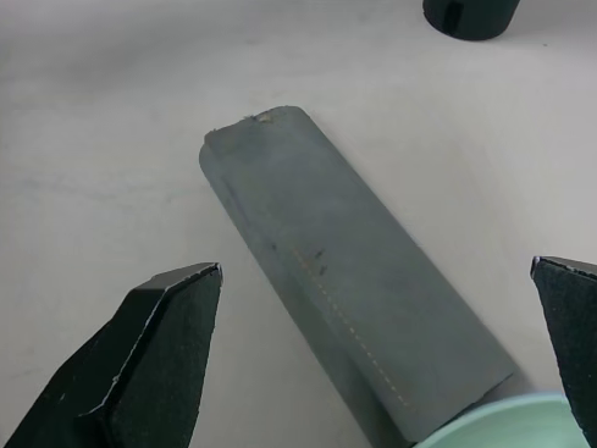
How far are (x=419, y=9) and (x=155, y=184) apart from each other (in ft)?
0.58

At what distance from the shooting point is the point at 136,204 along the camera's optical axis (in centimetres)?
19.5

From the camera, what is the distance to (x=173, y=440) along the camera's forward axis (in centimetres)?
7.2

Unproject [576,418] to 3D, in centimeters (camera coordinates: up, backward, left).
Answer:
(-3.3, -7.8, -4.7)

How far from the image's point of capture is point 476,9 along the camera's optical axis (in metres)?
0.23

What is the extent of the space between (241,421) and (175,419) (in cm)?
6.8

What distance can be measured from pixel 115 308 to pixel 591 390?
145 mm

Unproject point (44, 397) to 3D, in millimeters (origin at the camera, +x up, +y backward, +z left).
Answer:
(-20, -56, 29)

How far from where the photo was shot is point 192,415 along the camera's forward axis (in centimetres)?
8.1

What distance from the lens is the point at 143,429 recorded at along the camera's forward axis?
62 millimetres

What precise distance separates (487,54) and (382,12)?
0.06 meters

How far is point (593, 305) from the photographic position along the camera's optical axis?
72mm

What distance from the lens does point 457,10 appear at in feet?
0.78

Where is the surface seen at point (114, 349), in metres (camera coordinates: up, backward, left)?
(-0.016, -0.060, 0.023)

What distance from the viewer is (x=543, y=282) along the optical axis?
3.54 inches

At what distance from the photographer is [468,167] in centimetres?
20.5

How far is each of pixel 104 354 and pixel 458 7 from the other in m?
0.24
